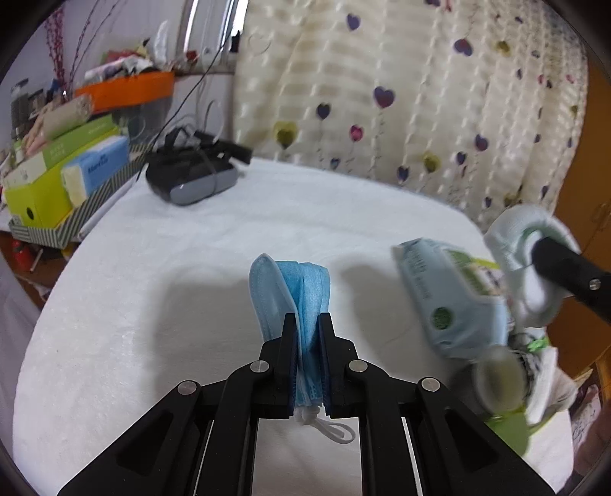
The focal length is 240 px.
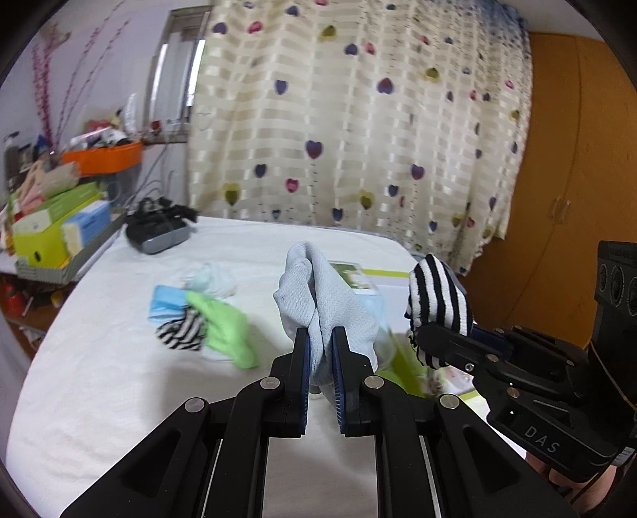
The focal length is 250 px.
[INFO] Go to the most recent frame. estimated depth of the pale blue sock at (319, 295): 0.122 m
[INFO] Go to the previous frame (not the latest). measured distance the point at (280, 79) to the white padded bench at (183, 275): 0.487 m
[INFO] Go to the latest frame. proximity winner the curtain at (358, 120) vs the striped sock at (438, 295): the striped sock
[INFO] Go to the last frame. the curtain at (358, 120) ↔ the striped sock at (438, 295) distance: 0.731 m
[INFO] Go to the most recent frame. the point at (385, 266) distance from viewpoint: 0.556 m
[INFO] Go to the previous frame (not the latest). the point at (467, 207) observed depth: 0.778 m
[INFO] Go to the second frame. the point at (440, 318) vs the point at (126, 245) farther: the point at (126, 245)
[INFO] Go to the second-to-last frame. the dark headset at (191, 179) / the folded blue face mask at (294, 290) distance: 0.254 m
